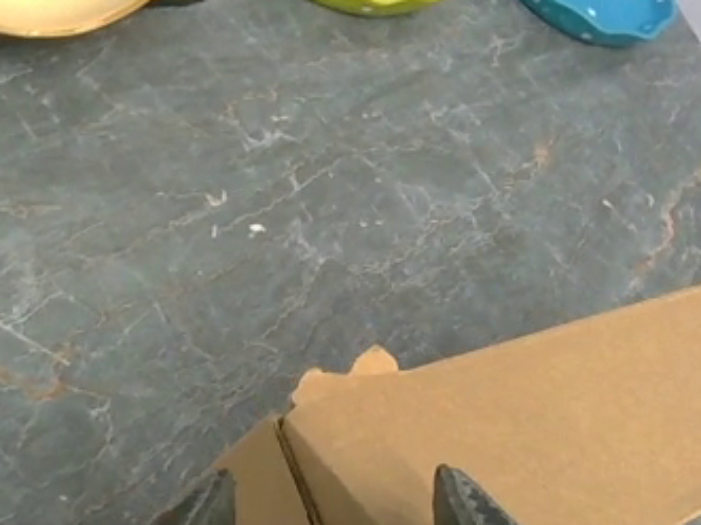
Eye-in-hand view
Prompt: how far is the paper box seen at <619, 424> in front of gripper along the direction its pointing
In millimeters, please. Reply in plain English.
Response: Roughly 40 millimeters.

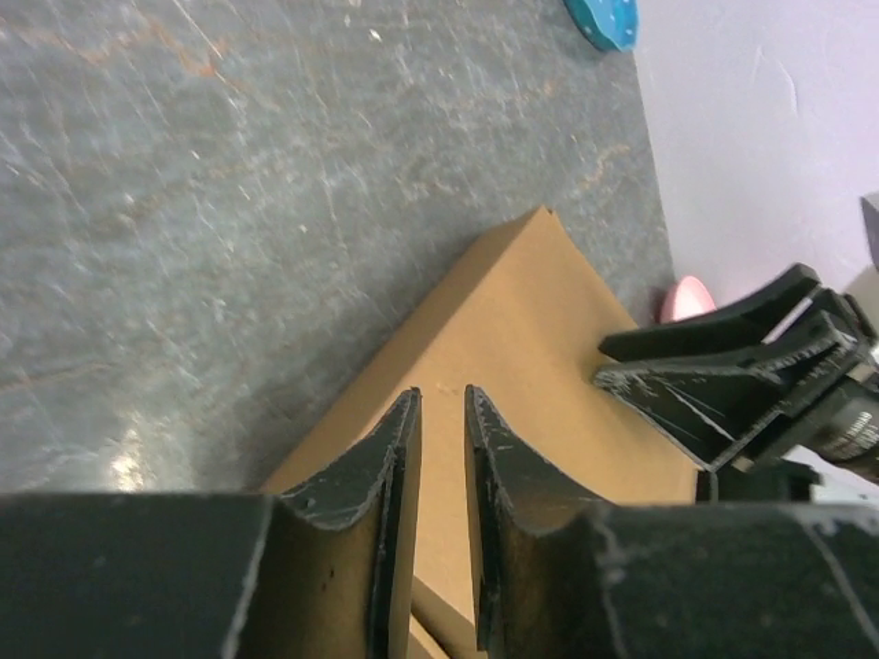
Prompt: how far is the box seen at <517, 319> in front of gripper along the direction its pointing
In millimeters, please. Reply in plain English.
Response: Roughly 119 millimeters.

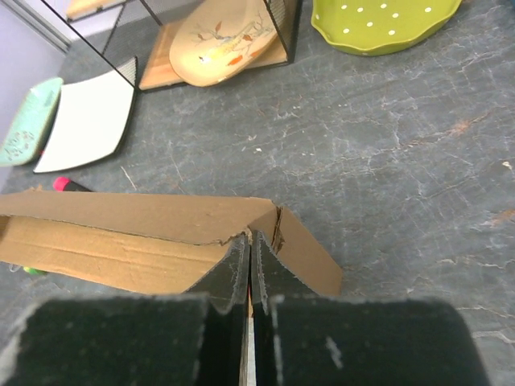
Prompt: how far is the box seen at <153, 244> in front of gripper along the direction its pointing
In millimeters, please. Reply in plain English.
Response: Roughly 25 millimeters.

